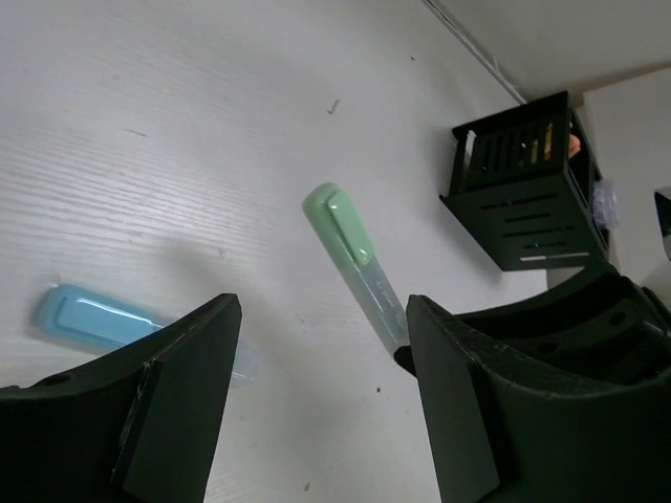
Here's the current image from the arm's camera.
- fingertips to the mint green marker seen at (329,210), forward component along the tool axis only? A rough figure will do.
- Still 6 centimeters.
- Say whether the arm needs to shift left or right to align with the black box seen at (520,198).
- Right for the black box seen at (520,198).
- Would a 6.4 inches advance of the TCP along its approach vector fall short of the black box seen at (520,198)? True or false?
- True.
